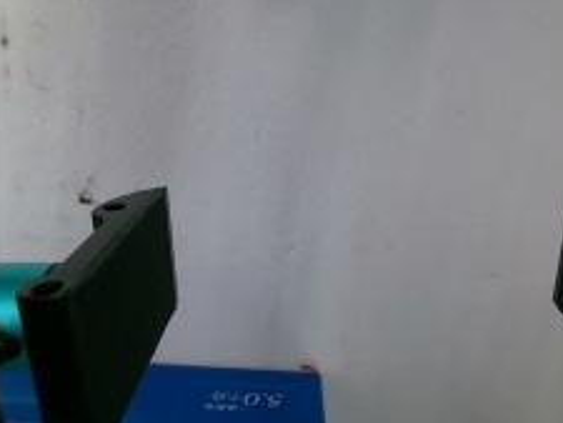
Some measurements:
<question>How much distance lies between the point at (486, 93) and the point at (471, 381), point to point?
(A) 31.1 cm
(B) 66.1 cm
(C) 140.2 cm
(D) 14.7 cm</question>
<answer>D</answer>
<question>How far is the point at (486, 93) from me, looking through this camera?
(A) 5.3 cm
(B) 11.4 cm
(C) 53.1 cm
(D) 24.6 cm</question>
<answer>D</answer>
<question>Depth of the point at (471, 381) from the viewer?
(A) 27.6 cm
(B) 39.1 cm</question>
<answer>A</answer>
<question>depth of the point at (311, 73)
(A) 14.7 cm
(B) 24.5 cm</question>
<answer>B</answer>
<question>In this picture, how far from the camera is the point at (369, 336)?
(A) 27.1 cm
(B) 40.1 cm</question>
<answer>A</answer>
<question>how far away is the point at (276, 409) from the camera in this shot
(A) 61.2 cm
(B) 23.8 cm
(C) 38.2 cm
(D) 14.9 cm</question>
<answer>B</answer>
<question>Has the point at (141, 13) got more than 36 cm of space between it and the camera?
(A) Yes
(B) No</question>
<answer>B</answer>
